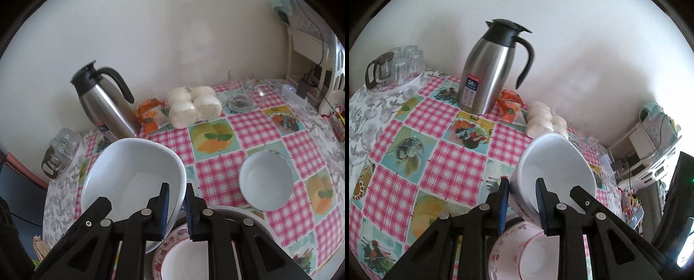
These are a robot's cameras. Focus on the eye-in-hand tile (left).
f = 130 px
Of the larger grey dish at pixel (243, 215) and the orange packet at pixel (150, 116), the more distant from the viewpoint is the orange packet.
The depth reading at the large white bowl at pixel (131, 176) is 17.1 cm.
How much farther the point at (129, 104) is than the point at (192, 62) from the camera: 10.1 cm.
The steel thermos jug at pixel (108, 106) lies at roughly 31.2 cm from the camera.
